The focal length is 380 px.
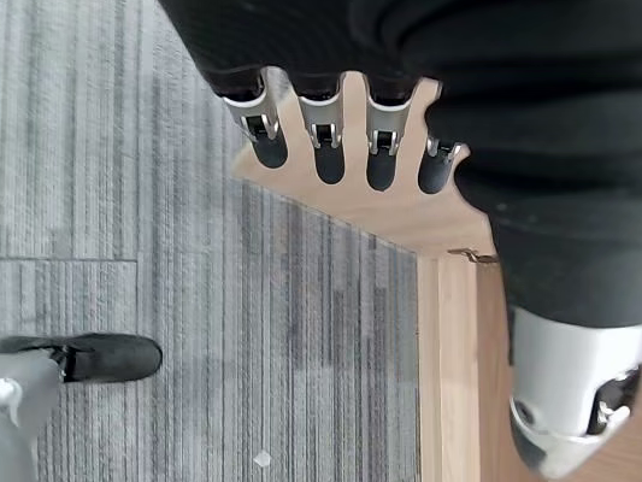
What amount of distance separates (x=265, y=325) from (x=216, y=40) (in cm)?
57.5

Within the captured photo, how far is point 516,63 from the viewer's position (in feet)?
0.177

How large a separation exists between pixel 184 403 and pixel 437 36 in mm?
613

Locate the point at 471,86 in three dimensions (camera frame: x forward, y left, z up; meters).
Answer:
(0.062, -0.024, 0.025)

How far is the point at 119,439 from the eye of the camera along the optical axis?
0.525m

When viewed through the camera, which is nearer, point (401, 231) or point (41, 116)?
point (41, 116)

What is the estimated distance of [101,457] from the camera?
514mm

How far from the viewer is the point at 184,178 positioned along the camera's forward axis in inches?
23.11

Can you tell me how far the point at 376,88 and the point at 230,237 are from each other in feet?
1.658

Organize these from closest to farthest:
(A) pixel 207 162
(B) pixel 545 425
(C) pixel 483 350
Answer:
(B) pixel 545 425 < (A) pixel 207 162 < (C) pixel 483 350

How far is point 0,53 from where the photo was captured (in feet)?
1.676

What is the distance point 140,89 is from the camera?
0.573 m

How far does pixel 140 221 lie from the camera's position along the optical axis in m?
0.558

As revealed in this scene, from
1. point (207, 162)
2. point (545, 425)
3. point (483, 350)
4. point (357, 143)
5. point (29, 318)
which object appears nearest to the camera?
point (545, 425)

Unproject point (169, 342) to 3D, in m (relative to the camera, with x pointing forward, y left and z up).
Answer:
(0.560, 0.219, -0.149)

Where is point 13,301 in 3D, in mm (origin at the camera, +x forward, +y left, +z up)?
(491, 373, -76)

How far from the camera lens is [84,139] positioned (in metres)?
0.540

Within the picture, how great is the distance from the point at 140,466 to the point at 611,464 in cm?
89.0

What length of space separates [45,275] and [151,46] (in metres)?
0.344

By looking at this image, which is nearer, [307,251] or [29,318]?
[29,318]

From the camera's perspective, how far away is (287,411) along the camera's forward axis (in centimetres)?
62.9

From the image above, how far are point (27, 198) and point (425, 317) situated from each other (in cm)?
65.4

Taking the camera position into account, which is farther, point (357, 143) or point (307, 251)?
point (307, 251)
